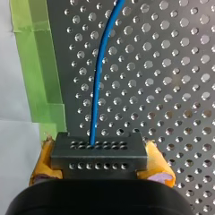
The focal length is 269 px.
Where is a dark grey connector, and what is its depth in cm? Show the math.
Pixel: (98, 151)
Opposite edges: (51, 156), (146, 156)
Apparent size = 146 - 51 = 95 px
Real size ≈ 4.0 cm
Distance from the camera = focal length · real size / apparent size = 269 · 4.0 / 95 = 11.3 cm
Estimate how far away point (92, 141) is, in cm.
12.3
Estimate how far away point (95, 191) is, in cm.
8.3
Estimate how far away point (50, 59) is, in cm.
34.2
